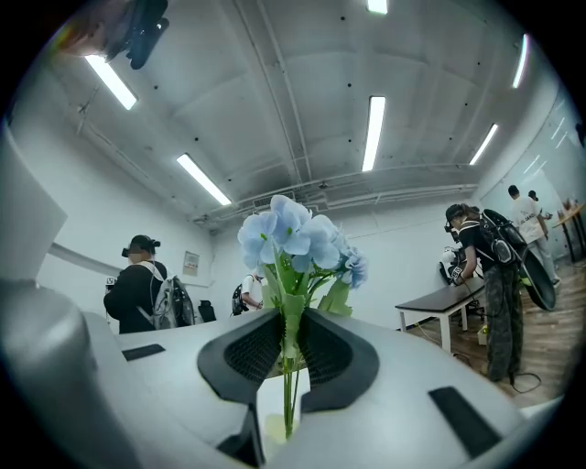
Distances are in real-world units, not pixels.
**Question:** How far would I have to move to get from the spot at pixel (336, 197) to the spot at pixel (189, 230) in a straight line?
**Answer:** approx 3.67 m

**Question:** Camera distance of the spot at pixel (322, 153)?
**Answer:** About 2.52 m from the camera.

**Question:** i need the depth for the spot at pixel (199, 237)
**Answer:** I'd say 3.19 m.

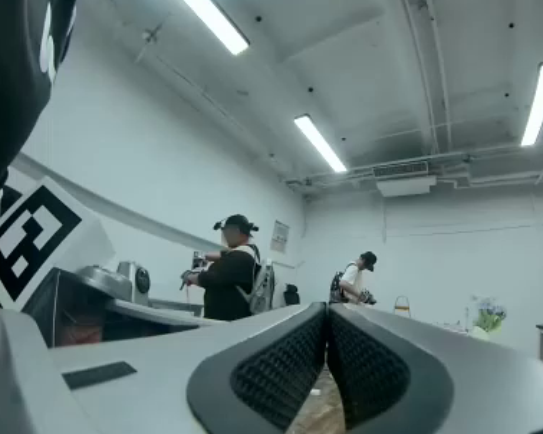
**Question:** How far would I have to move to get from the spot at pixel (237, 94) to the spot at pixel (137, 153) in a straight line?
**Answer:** approx 1.47 m

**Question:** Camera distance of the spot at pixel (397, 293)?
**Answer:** About 3.05 m from the camera.

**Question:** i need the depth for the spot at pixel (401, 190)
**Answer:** I'd say 3.14 m.

